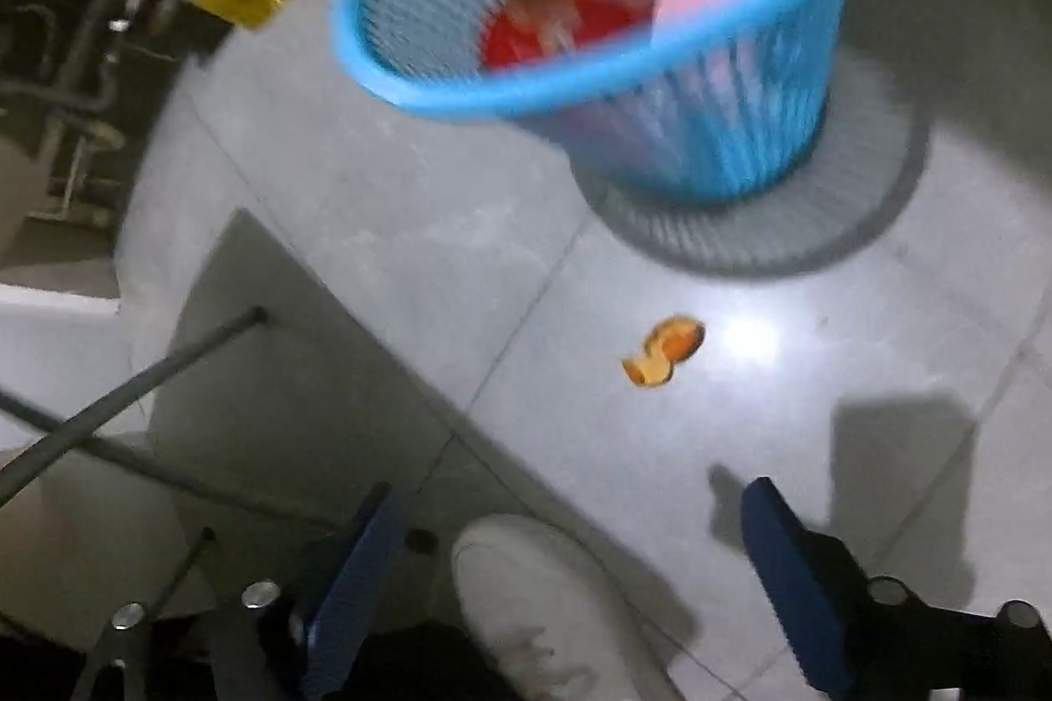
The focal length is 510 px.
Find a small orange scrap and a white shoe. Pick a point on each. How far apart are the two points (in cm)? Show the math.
Small orange scrap: pixel (663, 350), depth: about 32.4 cm
White shoe: pixel (571, 653), depth: about 29.0 cm
Offset in the image plane: about 20.3 cm
Depth offset = 32.4 - 29.0 = 3.4 cm
Total distance = sqrt(offset in the image plane^2 + depth offset^2) = sqrt(20.3^2 + 3.4^2) = 20.6 cm
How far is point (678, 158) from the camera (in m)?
0.23
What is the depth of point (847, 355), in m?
0.29
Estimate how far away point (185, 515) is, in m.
0.66
